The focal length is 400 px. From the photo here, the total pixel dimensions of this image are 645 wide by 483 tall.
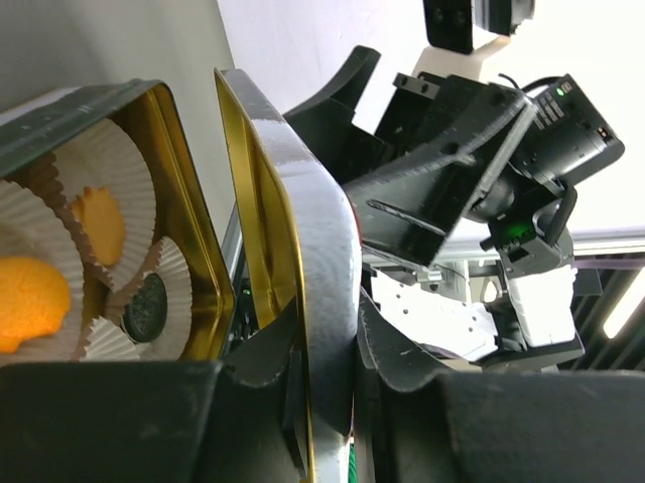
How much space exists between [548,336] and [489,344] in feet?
0.23

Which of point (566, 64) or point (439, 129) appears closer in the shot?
point (439, 129)

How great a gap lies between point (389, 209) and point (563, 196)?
0.19m

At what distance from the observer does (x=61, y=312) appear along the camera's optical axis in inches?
6.73

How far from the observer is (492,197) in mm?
296

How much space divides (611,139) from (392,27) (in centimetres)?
36.0

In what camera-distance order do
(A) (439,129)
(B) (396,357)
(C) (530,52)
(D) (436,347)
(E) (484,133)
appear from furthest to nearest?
(C) (530,52) → (D) (436,347) → (A) (439,129) → (E) (484,133) → (B) (396,357)

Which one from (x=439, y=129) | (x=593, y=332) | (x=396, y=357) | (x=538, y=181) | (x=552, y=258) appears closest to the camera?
(x=396, y=357)

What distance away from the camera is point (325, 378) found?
3.77 inches

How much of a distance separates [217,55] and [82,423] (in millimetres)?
496

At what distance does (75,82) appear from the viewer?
218 mm

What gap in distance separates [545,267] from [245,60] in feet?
1.53

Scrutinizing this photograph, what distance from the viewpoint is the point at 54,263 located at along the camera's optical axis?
0.17 m

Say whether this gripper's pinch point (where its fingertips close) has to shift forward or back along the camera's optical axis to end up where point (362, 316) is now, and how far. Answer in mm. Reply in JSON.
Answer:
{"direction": "back", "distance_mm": 42}

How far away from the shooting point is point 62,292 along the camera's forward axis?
17.2 centimetres

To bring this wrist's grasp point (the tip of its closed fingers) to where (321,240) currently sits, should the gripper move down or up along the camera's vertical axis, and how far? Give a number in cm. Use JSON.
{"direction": "up", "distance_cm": 1.9}

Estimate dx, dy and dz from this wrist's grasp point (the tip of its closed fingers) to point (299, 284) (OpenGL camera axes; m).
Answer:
(-0.007, 0.010, 0.060)

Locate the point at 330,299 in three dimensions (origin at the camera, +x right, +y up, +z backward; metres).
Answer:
(0.001, -0.013, -0.090)

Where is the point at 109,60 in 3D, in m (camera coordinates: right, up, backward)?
(-0.141, 0.117, -0.251)

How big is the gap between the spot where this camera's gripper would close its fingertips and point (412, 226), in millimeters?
83

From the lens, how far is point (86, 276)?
194mm

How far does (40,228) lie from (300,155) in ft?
0.43

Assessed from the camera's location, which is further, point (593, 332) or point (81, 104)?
point (593, 332)

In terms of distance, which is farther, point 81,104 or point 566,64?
point 566,64

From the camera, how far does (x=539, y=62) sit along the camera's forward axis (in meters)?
0.54

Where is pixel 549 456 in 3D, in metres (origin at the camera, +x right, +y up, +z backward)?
(0.016, -0.016, -0.029)

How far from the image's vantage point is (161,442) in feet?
0.10
